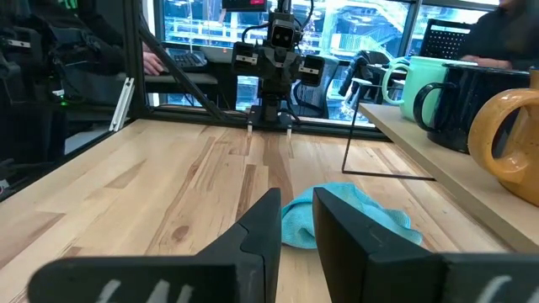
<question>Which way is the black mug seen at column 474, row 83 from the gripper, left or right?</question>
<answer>Right</answer>
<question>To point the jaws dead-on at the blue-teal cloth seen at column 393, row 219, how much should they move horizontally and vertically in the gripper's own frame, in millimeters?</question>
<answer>159 millimeters to the right / 169 millimeters down</answer>
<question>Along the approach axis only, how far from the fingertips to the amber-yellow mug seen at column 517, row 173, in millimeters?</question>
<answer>108 millimeters</answer>
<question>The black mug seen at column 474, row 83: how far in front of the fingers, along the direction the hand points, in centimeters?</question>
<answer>21.4 centimeters</answer>
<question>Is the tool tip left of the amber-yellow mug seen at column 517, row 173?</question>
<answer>Yes</answer>
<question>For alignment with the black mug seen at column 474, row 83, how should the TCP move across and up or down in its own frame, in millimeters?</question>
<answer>211 millimeters to the right / 23 millimeters up</answer>
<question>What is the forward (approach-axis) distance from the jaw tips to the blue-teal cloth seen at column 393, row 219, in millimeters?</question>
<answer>236 millimeters</answer>
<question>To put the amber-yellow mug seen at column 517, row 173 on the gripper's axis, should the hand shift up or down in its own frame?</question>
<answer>Down</answer>
